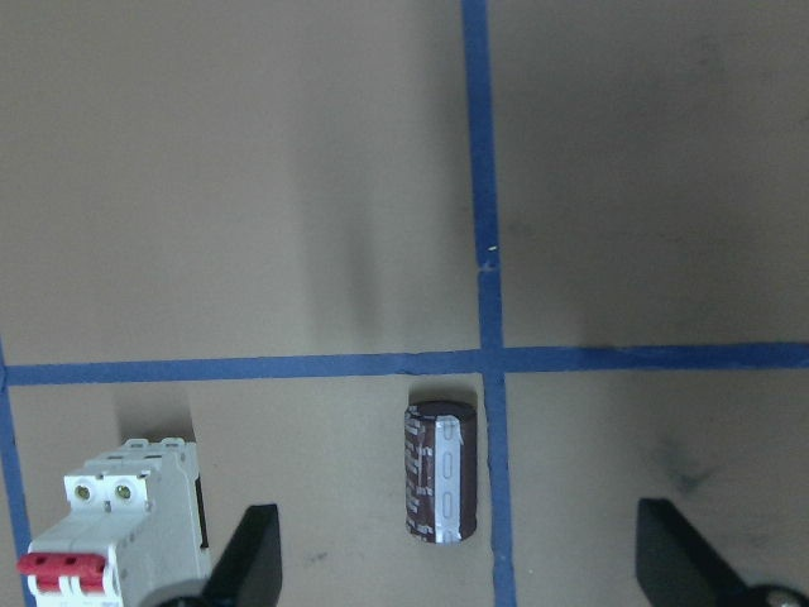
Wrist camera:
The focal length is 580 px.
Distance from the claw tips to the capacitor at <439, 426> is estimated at 8 cm.
